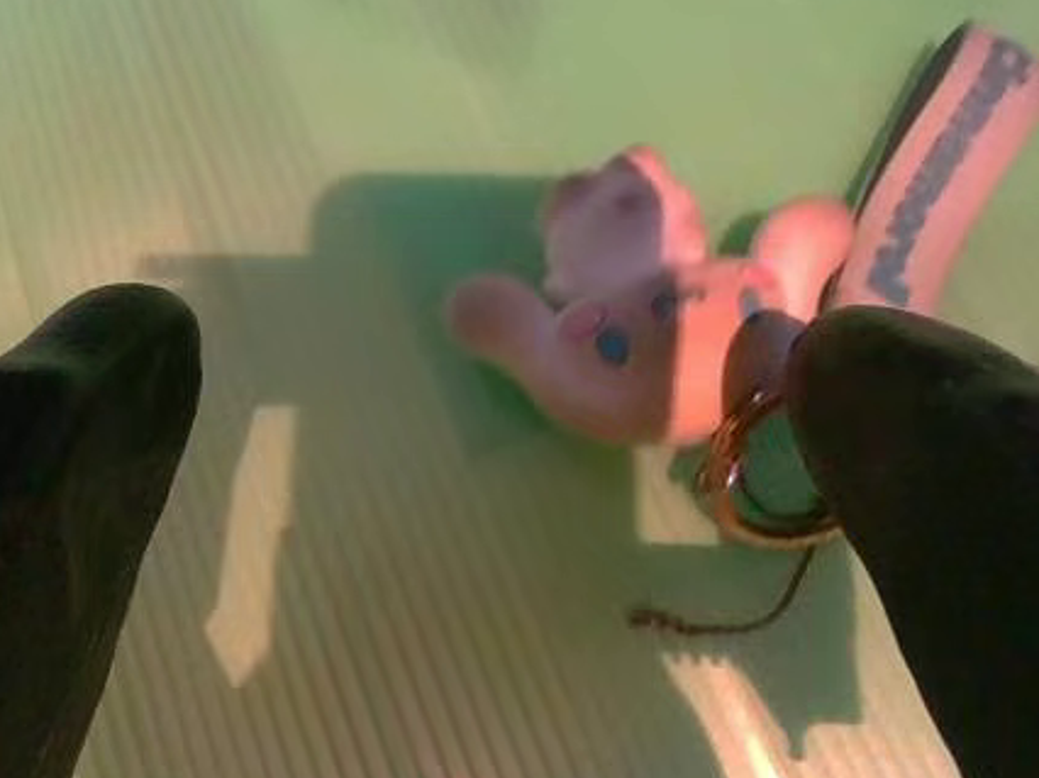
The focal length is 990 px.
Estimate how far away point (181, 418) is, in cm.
10.0
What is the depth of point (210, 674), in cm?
13.9
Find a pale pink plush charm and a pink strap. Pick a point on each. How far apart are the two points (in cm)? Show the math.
Pale pink plush charm: pixel (615, 349), depth ≈ 13.1 cm
Pink strap: pixel (967, 135), depth ≈ 15.0 cm
Gap across the image ≈ 6.5 cm
Depth gap = 15.0 − 13.1 = 1.9 cm
Straight-line distance = √(gap across the image² + depth gap²) = √(6.5² + 1.9²) = 6.8 cm
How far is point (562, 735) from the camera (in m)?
0.134
